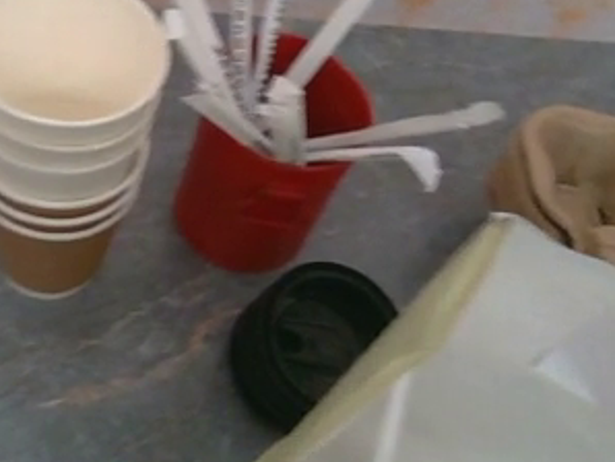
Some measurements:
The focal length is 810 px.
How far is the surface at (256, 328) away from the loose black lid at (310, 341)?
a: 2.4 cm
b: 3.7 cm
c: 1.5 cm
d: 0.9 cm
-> b
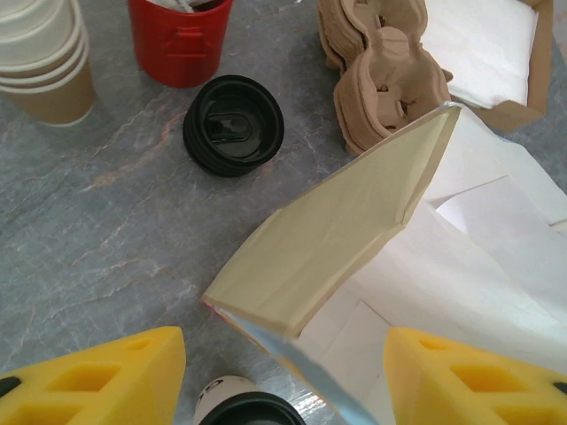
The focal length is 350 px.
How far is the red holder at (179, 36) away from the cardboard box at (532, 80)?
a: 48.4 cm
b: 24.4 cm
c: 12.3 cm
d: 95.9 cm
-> a
